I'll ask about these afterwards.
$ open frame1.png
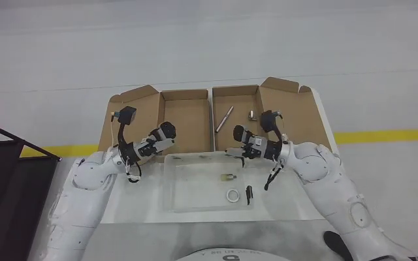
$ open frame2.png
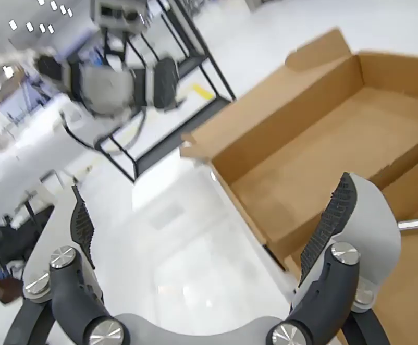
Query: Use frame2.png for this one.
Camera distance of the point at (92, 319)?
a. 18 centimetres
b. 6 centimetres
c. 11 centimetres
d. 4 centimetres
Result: b
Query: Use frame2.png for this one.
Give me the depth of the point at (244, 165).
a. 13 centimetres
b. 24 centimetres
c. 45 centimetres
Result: c
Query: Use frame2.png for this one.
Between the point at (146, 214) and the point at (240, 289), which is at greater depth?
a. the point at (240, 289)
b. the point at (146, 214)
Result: b
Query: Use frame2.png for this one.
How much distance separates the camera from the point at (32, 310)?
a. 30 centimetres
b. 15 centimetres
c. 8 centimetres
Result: c
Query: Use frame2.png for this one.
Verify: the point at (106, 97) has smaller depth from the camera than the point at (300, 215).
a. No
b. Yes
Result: b
